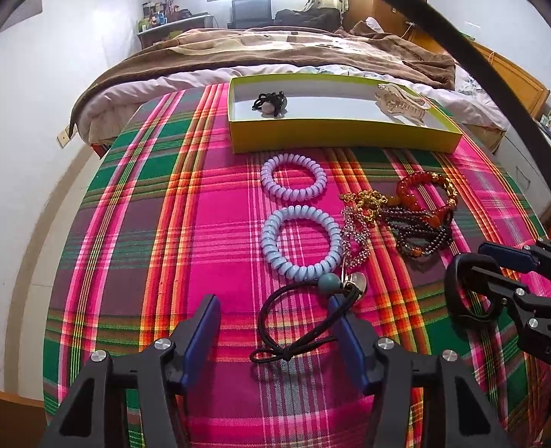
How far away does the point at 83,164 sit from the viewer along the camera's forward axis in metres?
1.08

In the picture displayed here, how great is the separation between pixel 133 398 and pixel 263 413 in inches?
2.97

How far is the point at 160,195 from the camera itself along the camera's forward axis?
0.582 feet

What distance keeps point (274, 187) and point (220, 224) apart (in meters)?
0.05

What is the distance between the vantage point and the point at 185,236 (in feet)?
0.50

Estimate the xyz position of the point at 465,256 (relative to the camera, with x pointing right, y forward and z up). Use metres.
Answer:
(0.136, 0.123, -0.021)

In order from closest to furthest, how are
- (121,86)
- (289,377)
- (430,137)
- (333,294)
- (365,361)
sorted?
1. (365,361)
2. (289,377)
3. (333,294)
4. (430,137)
5. (121,86)

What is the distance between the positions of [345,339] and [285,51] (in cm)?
91.8

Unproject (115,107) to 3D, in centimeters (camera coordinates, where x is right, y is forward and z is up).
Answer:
(-48.7, 51.5, 36.7)

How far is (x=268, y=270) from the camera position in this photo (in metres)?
0.14

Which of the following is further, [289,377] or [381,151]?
[381,151]

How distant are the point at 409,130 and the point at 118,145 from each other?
0.34 meters

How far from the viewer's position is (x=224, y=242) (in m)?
0.15

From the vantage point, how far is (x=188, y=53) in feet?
2.19

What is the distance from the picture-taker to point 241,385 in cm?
9.6

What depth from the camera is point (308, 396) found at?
0.09m

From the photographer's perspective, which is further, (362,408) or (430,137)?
(430,137)
